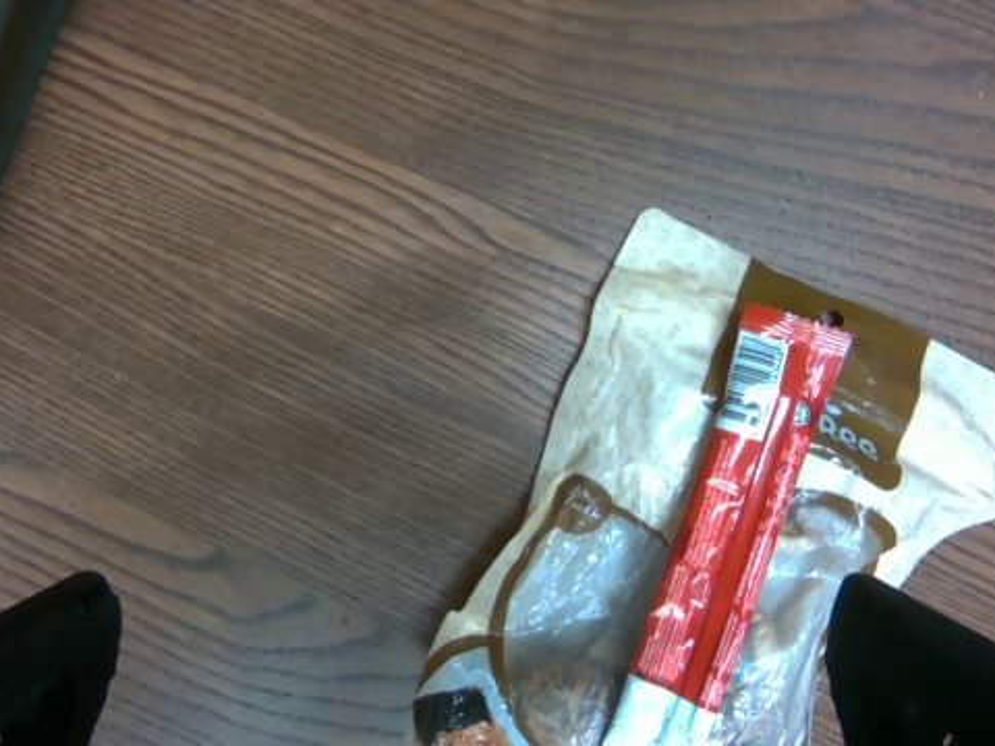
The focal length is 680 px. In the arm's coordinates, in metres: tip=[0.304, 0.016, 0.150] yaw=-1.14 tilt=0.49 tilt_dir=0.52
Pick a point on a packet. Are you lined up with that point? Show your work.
Packet: pixel (906, 477)
Where the gripper would land: (480, 479)
Error right in the picture ≈ 0.142 m
Error up in the picture ≈ 0.006 m
Picture right, in the arm's axes = (cos(yaw), sin(yaw)) = (cos(-1.14), sin(-1.14)) = (0.418, -0.909)
Picture up, in the arm's axes = (-sin(yaw), cos(yaw)) = (0.909, 0.418)
Move = error right * picture right + error up * picture up = 0.142 * (0.418, -0.909) + 0.006 * (0.909, 0.418) = (0.065, -0.127) m
New position = tip + move = (0.304, 0.016) + (0.065, -0.127) = (0.369, -0.111) m
Distance to move = sqrt(0.065^2 + (-0.127)^2) = 0.143 m
Lined up (within 0.02 m)? 0.143 >= 0.02, so no
